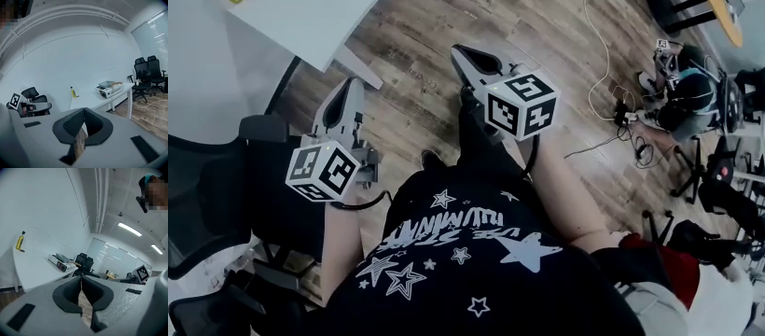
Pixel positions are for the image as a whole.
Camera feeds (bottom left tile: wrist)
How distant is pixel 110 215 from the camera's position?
2.271 meters

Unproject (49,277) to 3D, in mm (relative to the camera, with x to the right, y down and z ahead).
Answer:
(-262, 192, 301)

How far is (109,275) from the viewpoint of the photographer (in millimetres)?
2244

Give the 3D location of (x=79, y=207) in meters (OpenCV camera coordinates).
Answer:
(-0.094, -1.242, 1.117)

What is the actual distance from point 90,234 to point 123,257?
2.595 meters

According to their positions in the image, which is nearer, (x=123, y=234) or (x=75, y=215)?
(x=75, y=215)

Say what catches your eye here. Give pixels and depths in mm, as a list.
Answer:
- stove [60,263]: 516 mm

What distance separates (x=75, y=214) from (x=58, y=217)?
0.539 meters

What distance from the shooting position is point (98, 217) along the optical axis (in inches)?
72.21

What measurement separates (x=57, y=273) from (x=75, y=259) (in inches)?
79.58

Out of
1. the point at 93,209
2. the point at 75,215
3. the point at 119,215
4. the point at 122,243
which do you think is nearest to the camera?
the point at 75,215

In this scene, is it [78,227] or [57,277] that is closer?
[57,277]

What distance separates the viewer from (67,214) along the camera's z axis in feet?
2.858

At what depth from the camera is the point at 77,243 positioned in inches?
77.03

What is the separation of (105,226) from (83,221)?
2184 mm

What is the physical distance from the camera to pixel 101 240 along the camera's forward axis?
119.71 inches

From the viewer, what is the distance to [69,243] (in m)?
1.408

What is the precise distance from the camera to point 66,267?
496 millimetres
